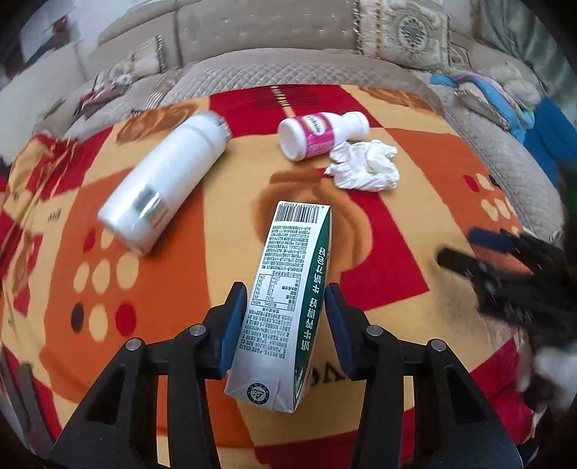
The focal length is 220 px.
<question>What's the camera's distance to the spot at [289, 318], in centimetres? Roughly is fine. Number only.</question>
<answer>8</answer>
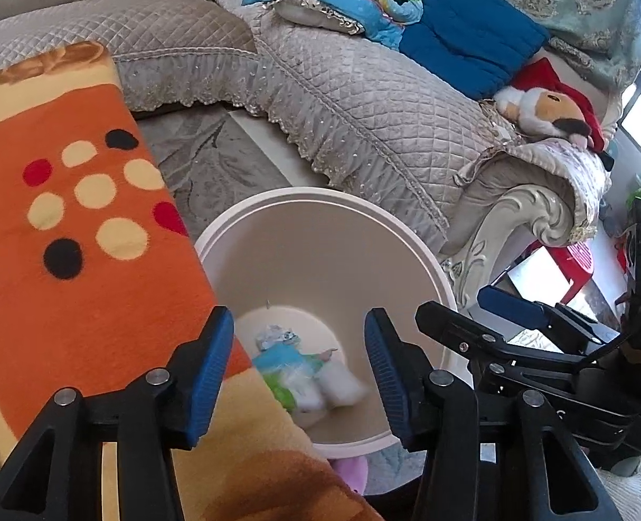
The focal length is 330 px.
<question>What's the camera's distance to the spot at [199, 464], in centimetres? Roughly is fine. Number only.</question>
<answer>12</answer>
